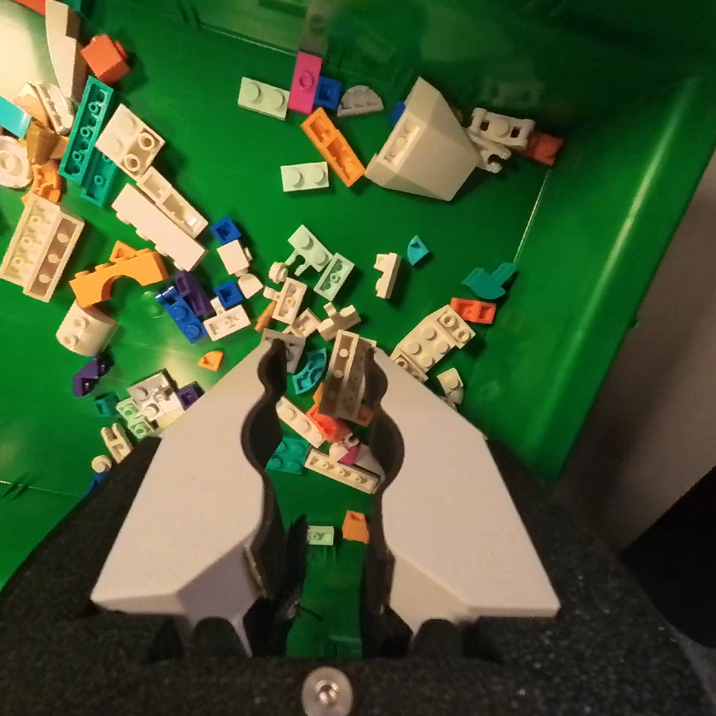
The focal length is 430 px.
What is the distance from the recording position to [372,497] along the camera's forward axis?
195 mm

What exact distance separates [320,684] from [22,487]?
7.35 inches

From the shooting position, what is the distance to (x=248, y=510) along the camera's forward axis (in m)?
0.07

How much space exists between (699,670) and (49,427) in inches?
77.62

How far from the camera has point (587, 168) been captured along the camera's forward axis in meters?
0.15

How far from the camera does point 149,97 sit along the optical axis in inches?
5.81

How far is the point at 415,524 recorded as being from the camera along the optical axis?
74 millimetres

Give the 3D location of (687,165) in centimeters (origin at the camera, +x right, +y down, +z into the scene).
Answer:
(8.5, -4.9, 12.6)

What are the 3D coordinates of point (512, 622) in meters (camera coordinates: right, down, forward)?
(0.021, 0.038, 0.060)

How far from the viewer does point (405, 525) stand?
73 millimetres

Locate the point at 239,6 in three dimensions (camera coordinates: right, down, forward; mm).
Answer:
(-35, -100, 132)

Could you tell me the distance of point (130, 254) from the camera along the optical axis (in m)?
0.15

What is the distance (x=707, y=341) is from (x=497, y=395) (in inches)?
3.96

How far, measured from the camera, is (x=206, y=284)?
0.534 feet

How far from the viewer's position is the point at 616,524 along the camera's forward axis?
0.700 ft
